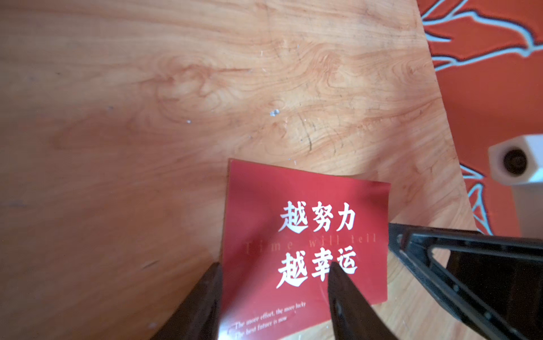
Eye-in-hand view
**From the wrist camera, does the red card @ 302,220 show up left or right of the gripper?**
Should be right.

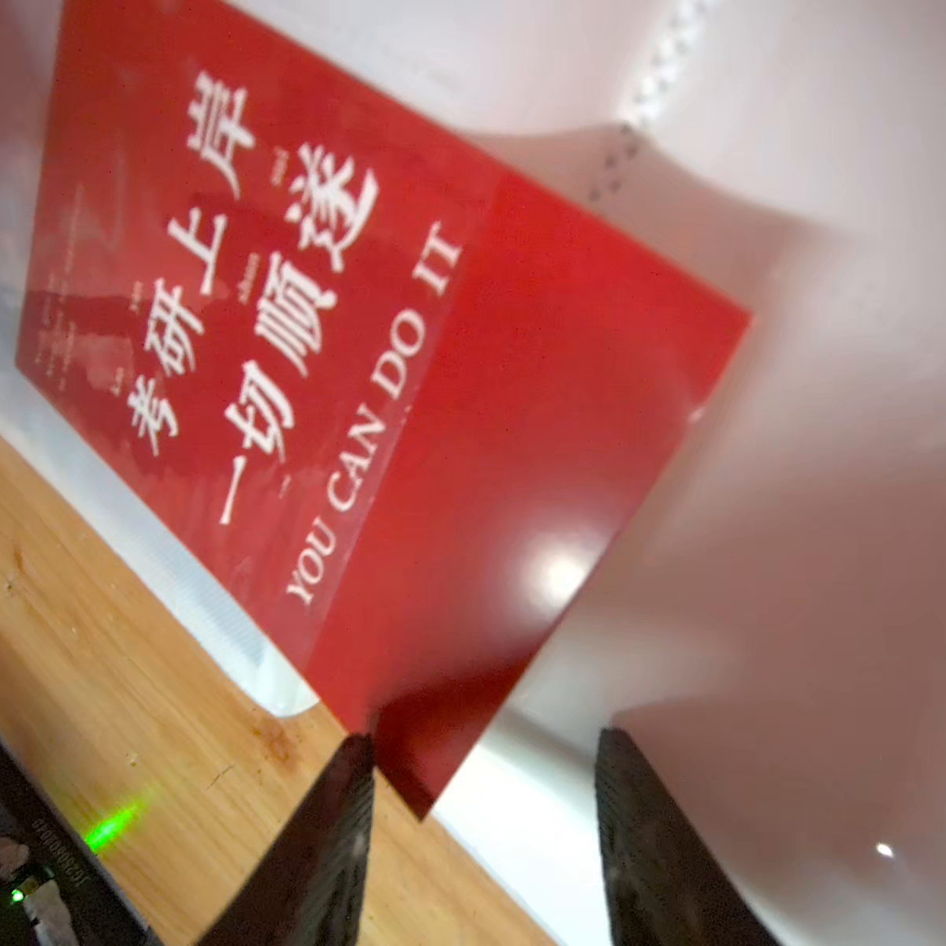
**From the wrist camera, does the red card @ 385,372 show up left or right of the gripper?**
Should be left.

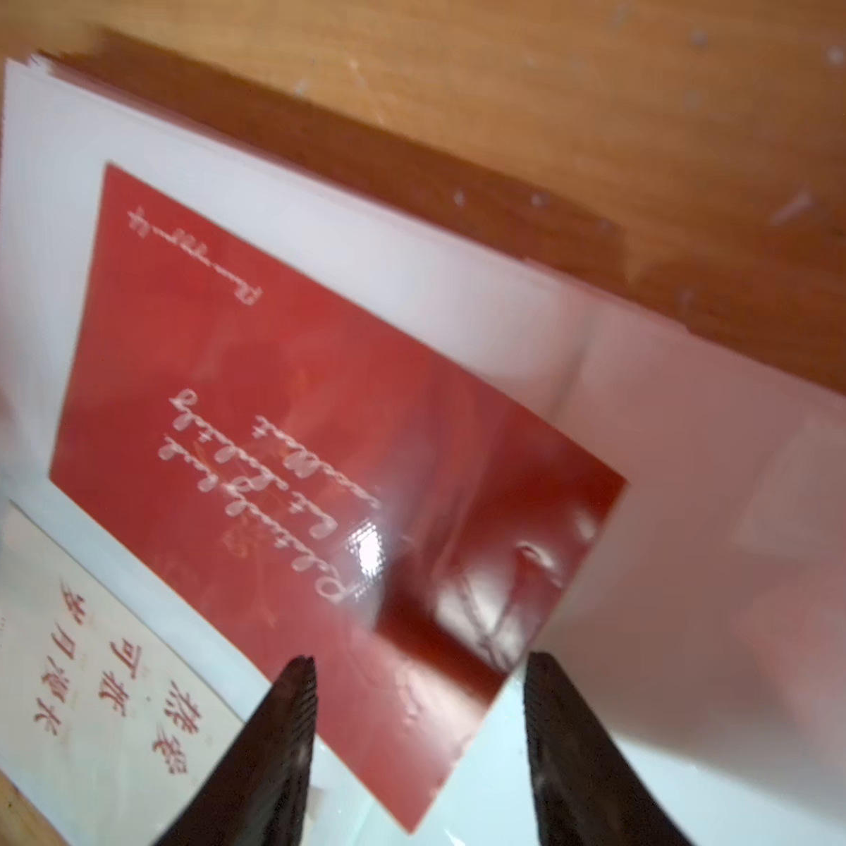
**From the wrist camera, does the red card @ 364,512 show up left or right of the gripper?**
Should be left.

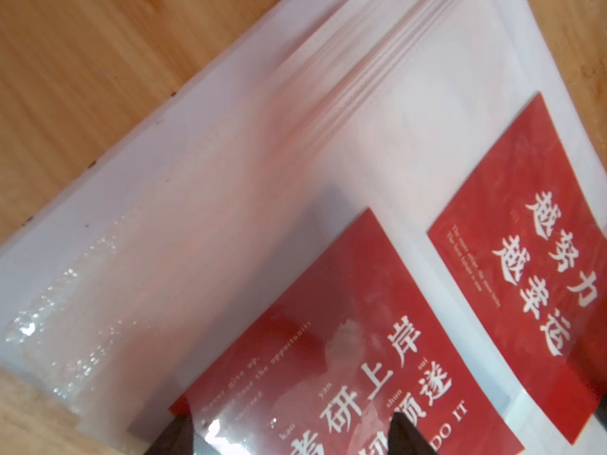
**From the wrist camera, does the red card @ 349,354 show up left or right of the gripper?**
Should be right.

